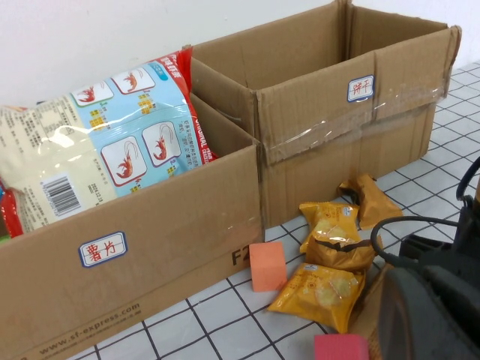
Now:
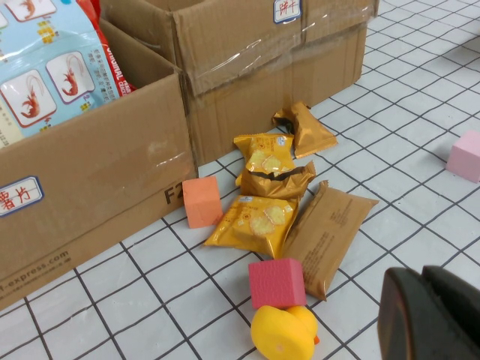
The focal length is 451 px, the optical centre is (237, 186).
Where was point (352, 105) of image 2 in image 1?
[418, 180]
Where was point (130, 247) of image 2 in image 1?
[196, 305]
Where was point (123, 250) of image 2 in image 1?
[188, 307]
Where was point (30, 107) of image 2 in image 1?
[124, 169]
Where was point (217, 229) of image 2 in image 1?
[281, 295]
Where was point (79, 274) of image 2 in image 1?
[147, 327]
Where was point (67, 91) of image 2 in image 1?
[157, 155]
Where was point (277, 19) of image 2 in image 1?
[350, 98]
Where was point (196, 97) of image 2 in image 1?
[269, 166]
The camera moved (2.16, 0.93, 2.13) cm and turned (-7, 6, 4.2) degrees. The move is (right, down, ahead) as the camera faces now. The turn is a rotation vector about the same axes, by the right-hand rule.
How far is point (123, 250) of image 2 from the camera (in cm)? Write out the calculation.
Match in image 1: (188, 307)
Lens distortion: small
Without the rotation = (188, 307) rotated by (7, -6, -4.2) degrees = (148, 256)
Disparity in x = 148 - 123 = 25 px
Pixels from centre = 148 - 237 = -89 px
Depth = (focal length * move right - pixels from centre * move ahead) / disparity = (451 * 2.16 - (-89) * 2.13) / 25 = (974.16 - (-189.57)) / 25 = 1163.73 / 25 = 46.5 cm
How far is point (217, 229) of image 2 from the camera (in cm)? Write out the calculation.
Match in image 1: (281, 295)
Lens distortion: small
Without the rotation = (281, 295) rotated by (7, -6, -4.2) degrees = (239, 236)
Disparity in x = 239 - 217 = 22 px
Pixels from centre = 239 - 237 = 2 px
Depth = (focal length * move right - pixels from centre * move ahead) / disparity = (451 * 2.16 - 2 * 2.13) / 22 = (974.16 - 4.26) / 22 = 969.9 / 22 = 44.1 cm
